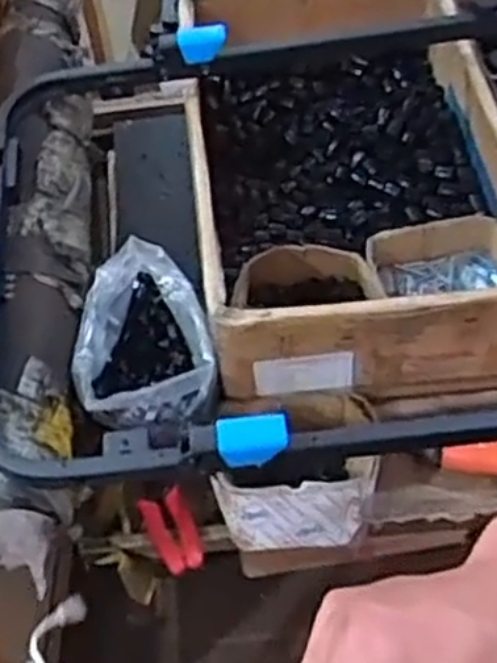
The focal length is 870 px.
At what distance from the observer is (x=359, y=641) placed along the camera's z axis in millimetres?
381

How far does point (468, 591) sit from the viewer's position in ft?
1.295

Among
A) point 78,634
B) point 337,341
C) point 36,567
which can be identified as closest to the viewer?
point 36,567

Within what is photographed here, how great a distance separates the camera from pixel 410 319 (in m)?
0.849

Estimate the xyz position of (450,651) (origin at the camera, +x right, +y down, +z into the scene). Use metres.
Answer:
(0.078, 0.123, 0.380)

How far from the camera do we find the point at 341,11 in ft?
3.704

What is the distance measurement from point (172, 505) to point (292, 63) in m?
0.612

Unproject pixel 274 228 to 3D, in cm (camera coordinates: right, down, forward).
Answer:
(3.2, -13.1, 108.8)

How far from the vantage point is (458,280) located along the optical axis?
1.033m

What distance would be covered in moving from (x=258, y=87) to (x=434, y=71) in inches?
9.26

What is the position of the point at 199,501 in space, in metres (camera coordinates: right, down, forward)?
(-0.054, 0.173, 0.949)

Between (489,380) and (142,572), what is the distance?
1.382ft

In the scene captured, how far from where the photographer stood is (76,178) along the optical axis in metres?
0.966

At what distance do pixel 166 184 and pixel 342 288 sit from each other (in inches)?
11.65

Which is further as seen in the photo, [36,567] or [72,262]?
[72,262]

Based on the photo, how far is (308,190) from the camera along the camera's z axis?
1115 millimetres

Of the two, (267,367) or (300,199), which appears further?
(300,199)

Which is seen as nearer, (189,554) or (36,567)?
(36,567)

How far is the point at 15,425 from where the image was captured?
781 millimetres

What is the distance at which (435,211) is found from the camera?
3.356 ft

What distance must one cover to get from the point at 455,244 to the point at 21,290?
49.3 cm

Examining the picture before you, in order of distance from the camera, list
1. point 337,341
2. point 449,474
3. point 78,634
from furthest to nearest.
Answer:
point 78,634, point 449,474, point 337,341

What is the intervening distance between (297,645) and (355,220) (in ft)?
2.546
